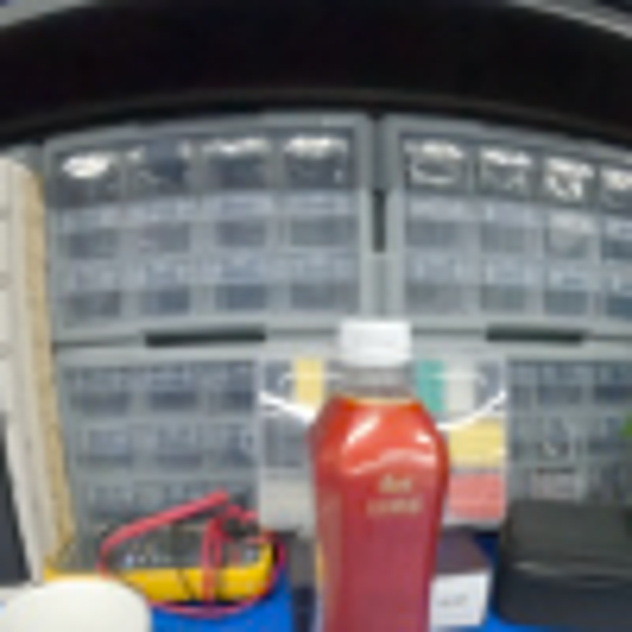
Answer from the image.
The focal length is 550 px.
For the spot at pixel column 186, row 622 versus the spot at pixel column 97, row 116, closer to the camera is the spot at pixel column 186, row 622.
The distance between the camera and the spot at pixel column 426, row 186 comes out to 44 cm.
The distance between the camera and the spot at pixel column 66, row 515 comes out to 42 cm.
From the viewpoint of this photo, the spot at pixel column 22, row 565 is 37 cm away.
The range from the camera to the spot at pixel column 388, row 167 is 44 cm.
